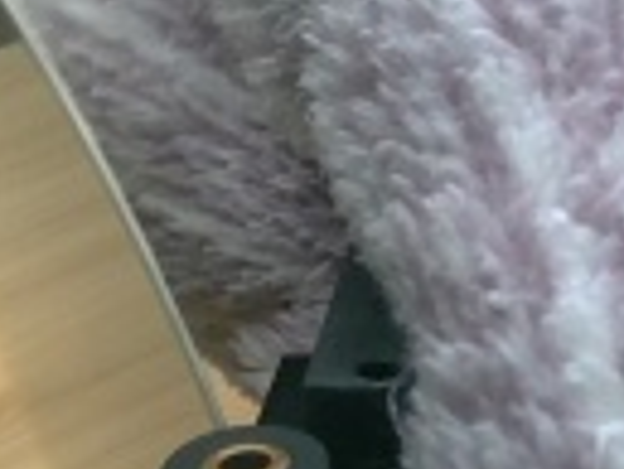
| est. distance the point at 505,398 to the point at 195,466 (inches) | 1 |
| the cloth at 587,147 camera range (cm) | 7 |
